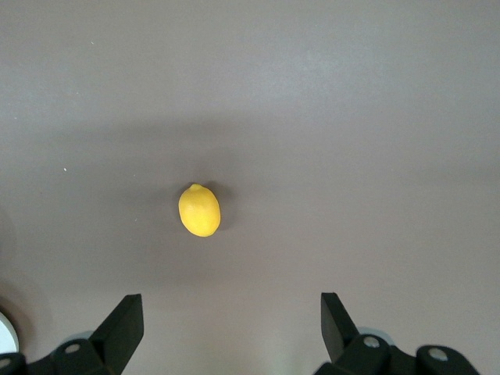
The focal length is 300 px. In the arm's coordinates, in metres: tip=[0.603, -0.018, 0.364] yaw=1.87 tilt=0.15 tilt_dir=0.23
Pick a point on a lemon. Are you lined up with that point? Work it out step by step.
Lemon: pixel (198, 205)
Going straight down, the gripper lands at: (245, 166)
Gap right in the image ≈ -0.074 m
Gap up in the image ≈ -0.051 m
Image right, in the arm's axes = (cos(yaw), sin(yaw)) = (cos(1.87), sin(1.87)) = (-0.295, 0.956)
Image up, in the arm's axes = (-sin(yaw), cos(yaw)) = (-0.956, -0.295)
Move = gap right × image right + gap up × image up = -0.074 × (-0.295, 0.956) + (-0.051) × (-0.956, -0.295) = (0.071, -0.056) m
New position = tip + move = (0.603, -0.018) + (0.071, -0.056) = (0.674, -0.074) m
Length of the move = √(0.071² + (-0.056)²) = 0.090 m
Lined up (within 0.02 m)? 0.090 ≥ 0.02, so no
